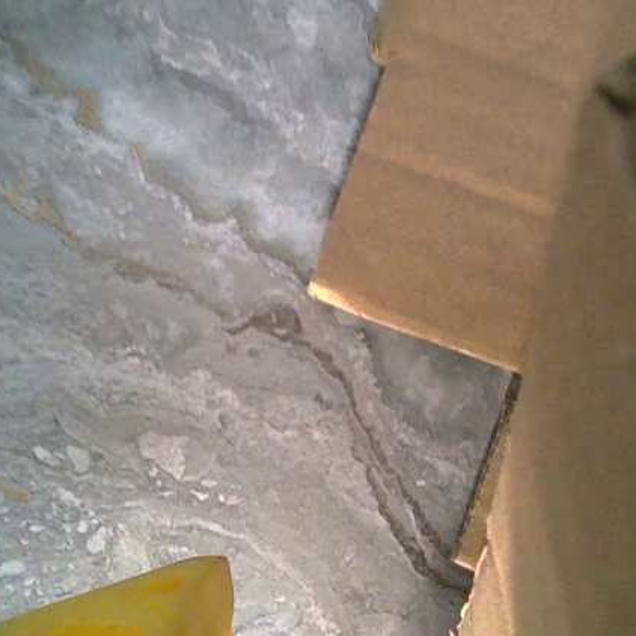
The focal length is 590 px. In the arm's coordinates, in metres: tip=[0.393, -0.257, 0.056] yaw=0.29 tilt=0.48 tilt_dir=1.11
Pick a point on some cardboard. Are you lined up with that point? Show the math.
Cardboard: pixel (430, 255)
Spot straight below the gripper: (302, 510)
Error right in the image ≈ 0.026 m
Error up in the image ≈ 0.054 m
Image right, in the arm's axes = (cos(yaw), sin(yaw)) = (cos(0.29), sin(0.29)) = (0.958, 0.286)
Image up, in the arm's axes = (-sin(yaw), cos(yaw)) = (-0.286, 0.958)
Move = error right * image right + error up * image up = 0.026 * (0.958, 0.286) + 0.054 * (-0.286, 0.958) = (0.009, 0.059) m
Goal = tip + move = (0.393, -0.257) + (0.009, 0.059) = (0.402, -0.198) m
Length of the move = sqrt(0.009^2 + 0.059^2) = 0.060 m
Lined up (within 0.02 m)? 0.060 >= 0.02, so no
